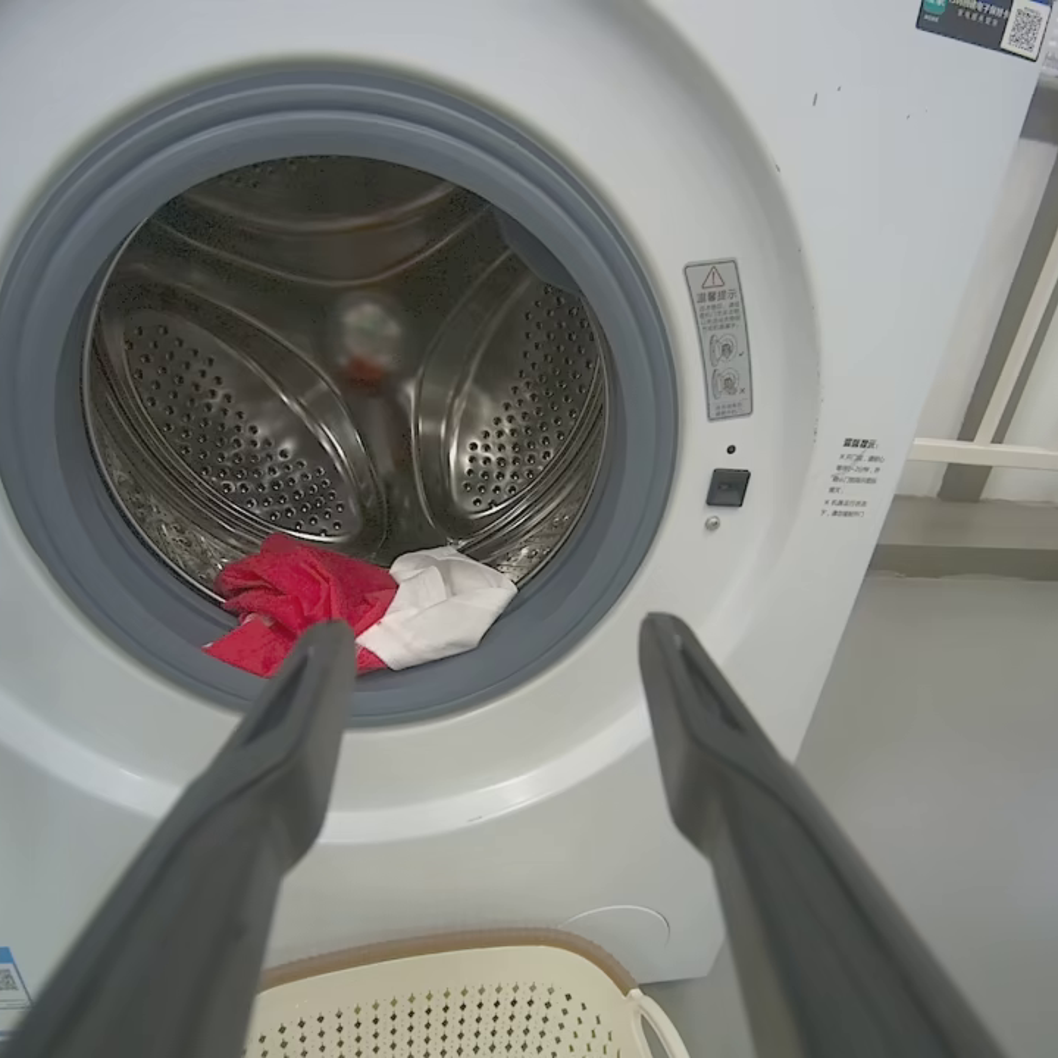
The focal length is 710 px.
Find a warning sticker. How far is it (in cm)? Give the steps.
Pixel: (717, 303)
Edges: (710, 262), (735, 416)
Size in the image = sqrt((735 - 710)^2 + (416 - 262)^2) = 156 px
True size: about 7.8 cm
Depth = focal length * true size / size in the image = 710 * 7.8 / 156 = 35.5 cm
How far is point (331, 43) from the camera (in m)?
0.27
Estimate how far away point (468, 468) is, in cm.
71.6
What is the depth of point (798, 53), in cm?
28.3
